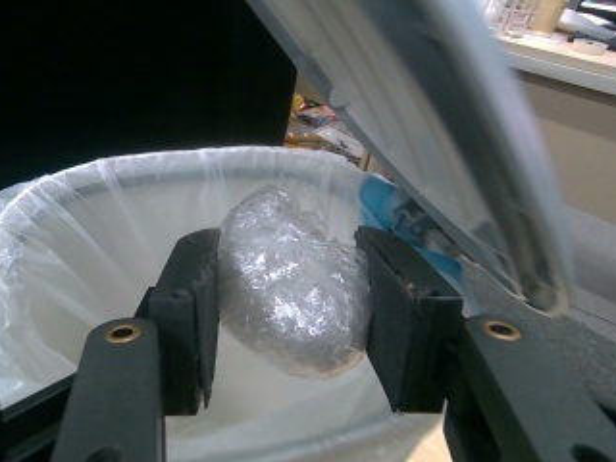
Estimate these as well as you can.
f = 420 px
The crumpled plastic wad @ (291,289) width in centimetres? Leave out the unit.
4.3
